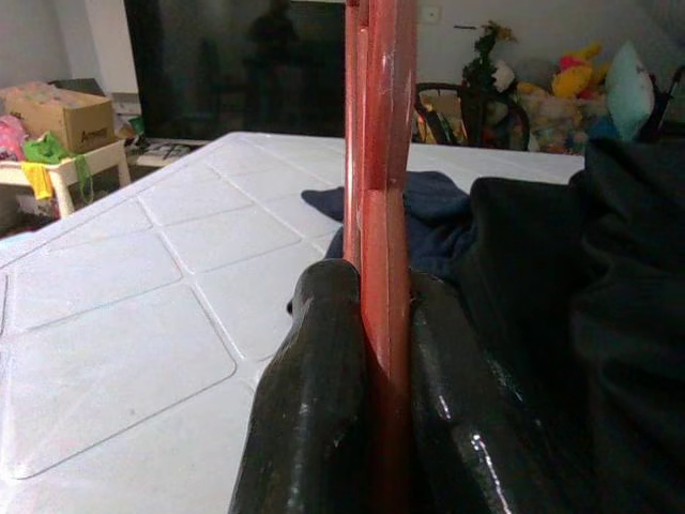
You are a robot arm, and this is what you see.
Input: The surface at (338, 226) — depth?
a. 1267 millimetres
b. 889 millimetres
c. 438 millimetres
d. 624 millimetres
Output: c
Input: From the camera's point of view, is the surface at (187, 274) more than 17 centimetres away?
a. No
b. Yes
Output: b
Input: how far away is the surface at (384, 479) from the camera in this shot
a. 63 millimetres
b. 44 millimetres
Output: a
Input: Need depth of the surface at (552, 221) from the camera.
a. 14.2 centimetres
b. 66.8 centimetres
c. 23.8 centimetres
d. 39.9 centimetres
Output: c
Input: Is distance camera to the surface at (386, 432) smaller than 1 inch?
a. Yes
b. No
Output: b
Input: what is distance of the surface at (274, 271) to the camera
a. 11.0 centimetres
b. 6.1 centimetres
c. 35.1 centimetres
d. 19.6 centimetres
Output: c
